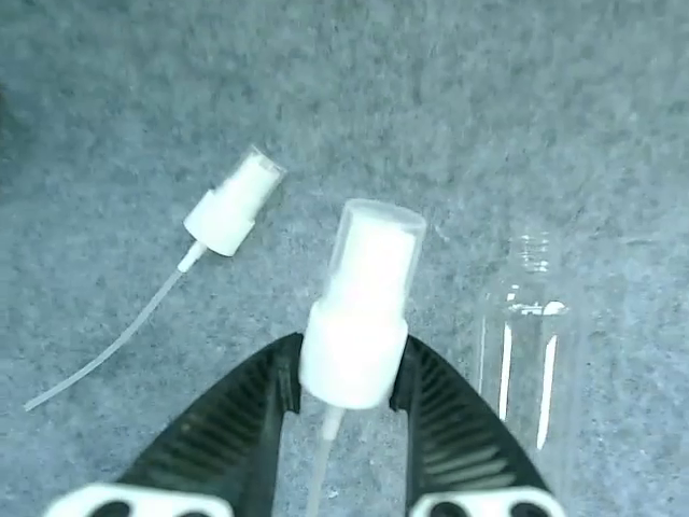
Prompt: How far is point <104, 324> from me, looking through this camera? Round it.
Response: Roughly 0.22 m.

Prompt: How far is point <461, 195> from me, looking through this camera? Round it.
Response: Roughly 0.19 m.

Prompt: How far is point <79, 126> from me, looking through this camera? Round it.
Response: Roughly 0.20 m.

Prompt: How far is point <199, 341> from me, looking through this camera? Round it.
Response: Roughly 0.22 m.

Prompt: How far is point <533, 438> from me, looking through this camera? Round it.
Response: Roughly 0.22 m.

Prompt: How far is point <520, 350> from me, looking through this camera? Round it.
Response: Roughly 0.21 m.

